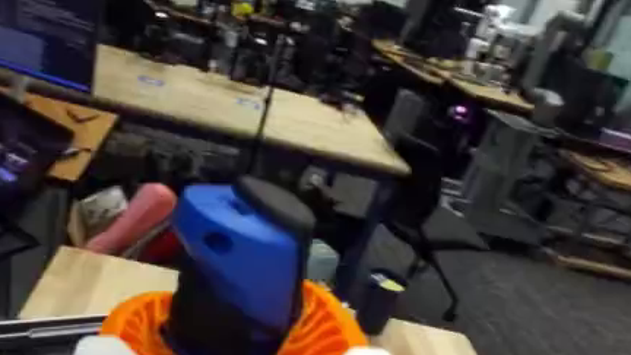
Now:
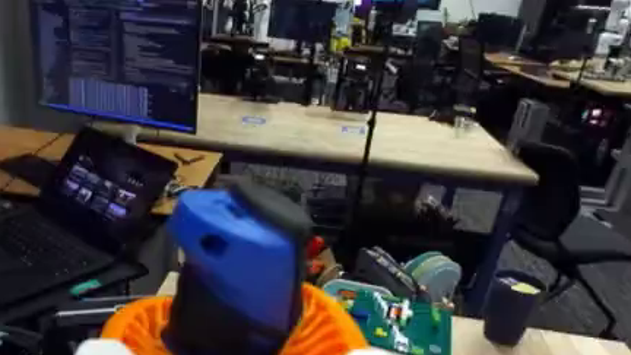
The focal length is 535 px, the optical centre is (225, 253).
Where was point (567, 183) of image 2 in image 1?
[432, 177]
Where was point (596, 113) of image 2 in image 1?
[461, 110]
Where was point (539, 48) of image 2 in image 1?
[420, 42]
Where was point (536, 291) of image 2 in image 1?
[400, 288]
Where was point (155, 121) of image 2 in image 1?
[47, 75]
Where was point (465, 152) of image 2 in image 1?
[349, 139]
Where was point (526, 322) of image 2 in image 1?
[389, 313]
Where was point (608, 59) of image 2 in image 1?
[476, 62]
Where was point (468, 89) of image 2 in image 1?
[356, 72]
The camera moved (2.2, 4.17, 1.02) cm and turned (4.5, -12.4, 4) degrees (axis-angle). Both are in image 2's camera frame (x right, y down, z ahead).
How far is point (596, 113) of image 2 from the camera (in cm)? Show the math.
Same point in image 1: (461, 110)
Lens distortion: small
Corrected for the turn = (461, 110) rotated by (-4.5, 12.4, -4) degrees = (599, 117)
Shift in y = 117 - 113 = 4 px, too small to triangulate
Estimated depth ≈ 422.3 cm
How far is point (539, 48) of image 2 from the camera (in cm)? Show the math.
Same point in image 1: (420, 42)
Lens distortion: small
Corrected for the turn = (420, 42) rotated by (-4.5, 12.4, -4) degrees = (540, 52)
Shift in y = 52 - 48 = 4 px, too small to triangulate
Estimated depth ≈ 519.1 cm
